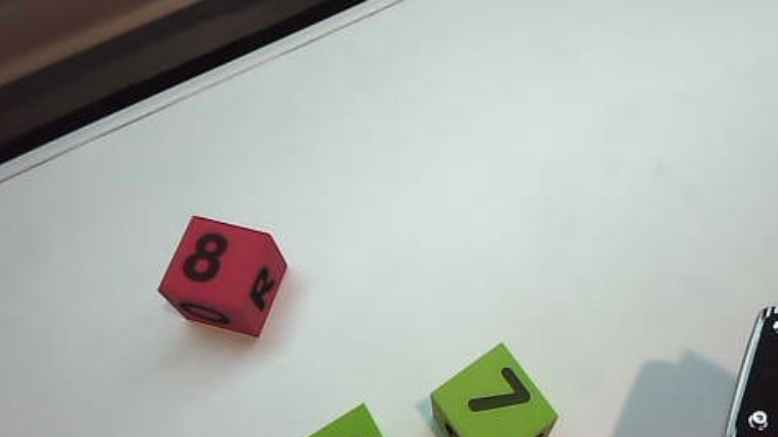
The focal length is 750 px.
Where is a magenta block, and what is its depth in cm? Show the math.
Pixel: (221, 276)
Opposite edges: (173, 254), (276, 295)
Size in the image = √((276 − 173)² + (295 − 254)²) = 111 px
Real size ≈ 6.7 cm
Depth = focal length × real size ÷ size in the image = 750 × 6.7 ÷ 111 = 45.3 cm
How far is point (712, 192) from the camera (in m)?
0.521
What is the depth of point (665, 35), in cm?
58.6
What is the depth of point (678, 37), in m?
0.585
